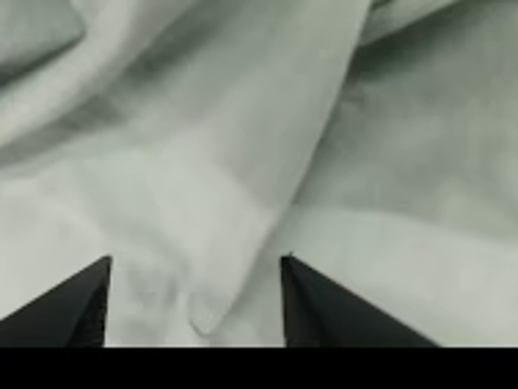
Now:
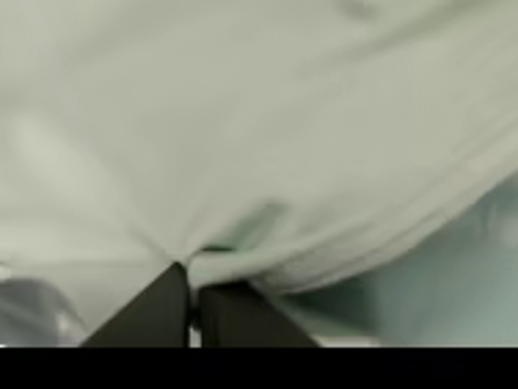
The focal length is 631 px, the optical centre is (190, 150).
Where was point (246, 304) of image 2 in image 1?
on the gripper
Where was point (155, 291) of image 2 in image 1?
on the gripper
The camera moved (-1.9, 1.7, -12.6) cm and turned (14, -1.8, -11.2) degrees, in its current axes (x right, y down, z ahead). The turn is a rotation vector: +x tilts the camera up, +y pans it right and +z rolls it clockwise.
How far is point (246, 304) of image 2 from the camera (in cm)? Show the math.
Same point in image 1: it moves with the camera, so can't triangulate
Depth by eye ~ 15.4 cm
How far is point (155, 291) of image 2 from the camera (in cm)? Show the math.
Same point in image 1: it moves with the camera, so can't triangulate
Depth by eye ~ 16.1 cm
